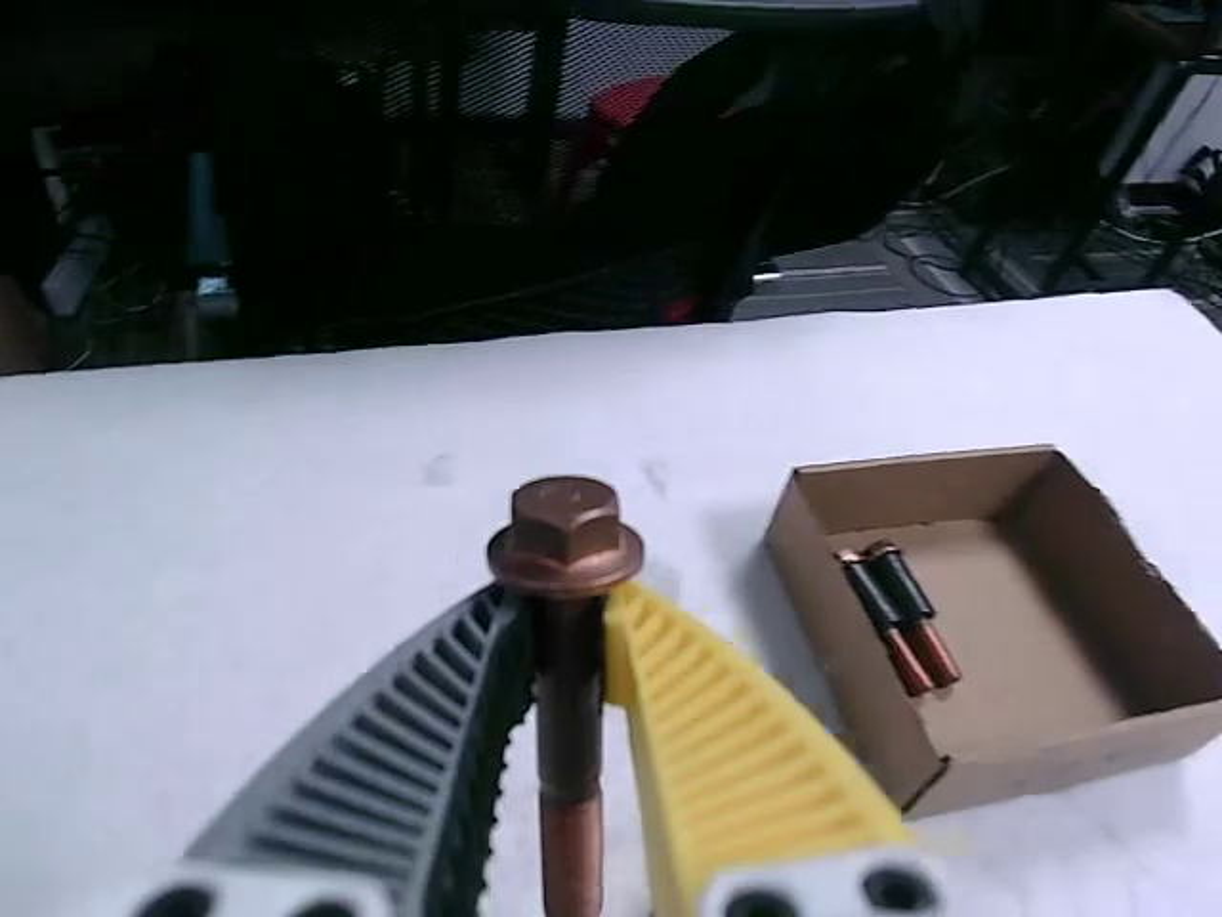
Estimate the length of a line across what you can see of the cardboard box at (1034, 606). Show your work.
True size ≈ 16.2 cm
Edges: (814, 652), (1167, 579)
Size in the image = √((1167 - 814)² + (652 - 579)²) = 360 px
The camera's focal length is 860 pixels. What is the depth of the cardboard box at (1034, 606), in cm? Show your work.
Depth = focal length · true size / size in the image = 860 · 16.2 / 360 = 38.7 cm
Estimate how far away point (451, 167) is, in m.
0.56
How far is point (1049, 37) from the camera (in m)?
1.82
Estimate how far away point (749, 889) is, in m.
0.07
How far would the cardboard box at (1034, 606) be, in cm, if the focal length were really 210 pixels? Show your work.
Depth = focal length · true size / size in the image = 210 · 16.2 / 360 = 9.4 cm
